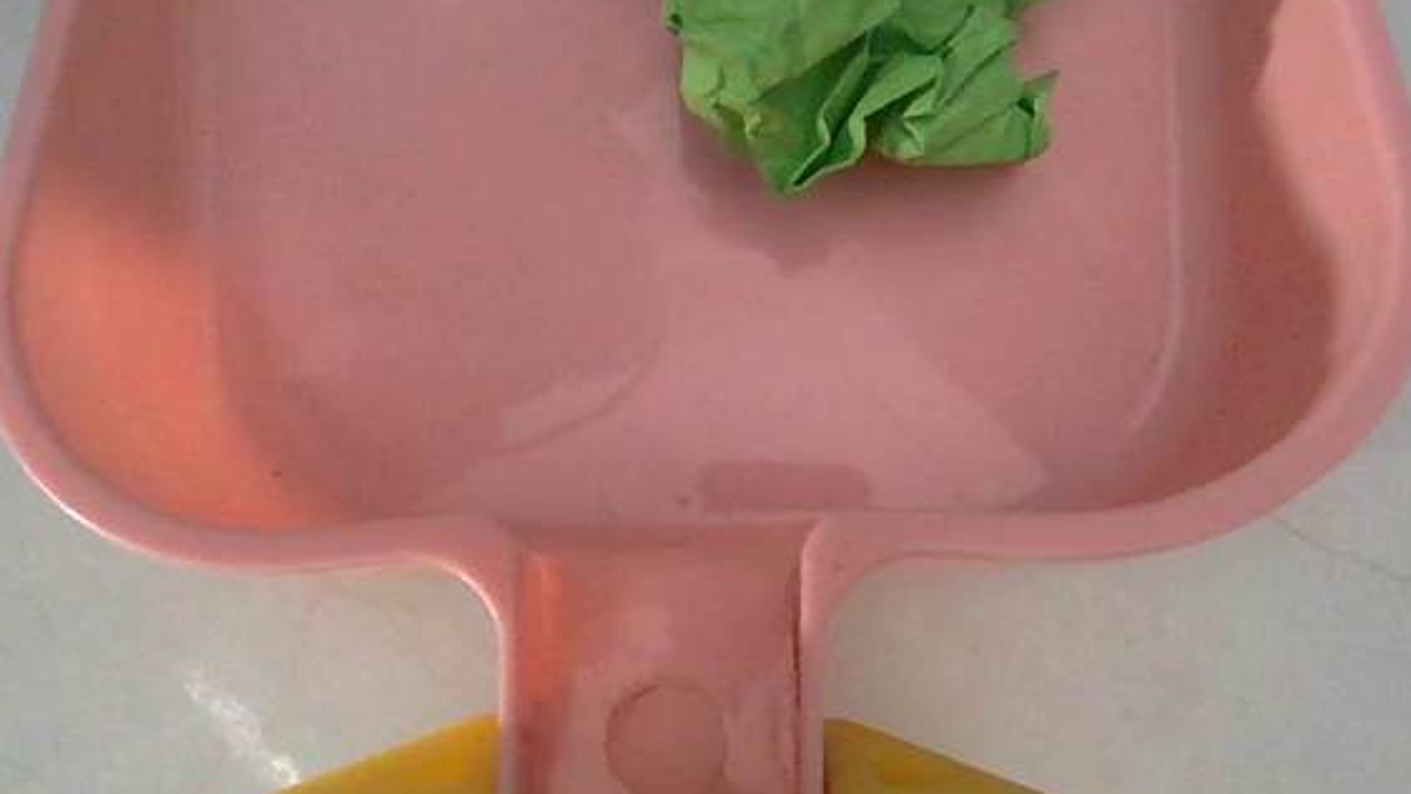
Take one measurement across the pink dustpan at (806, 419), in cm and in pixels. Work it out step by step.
Real size ≈ 12.2 cm
Opposite edges: (1, 419), (1374, 419)
Size in the image = 1374 - 1 = 1373 px
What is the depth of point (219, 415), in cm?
11.6
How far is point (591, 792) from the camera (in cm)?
7.6
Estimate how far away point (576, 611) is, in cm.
8.1
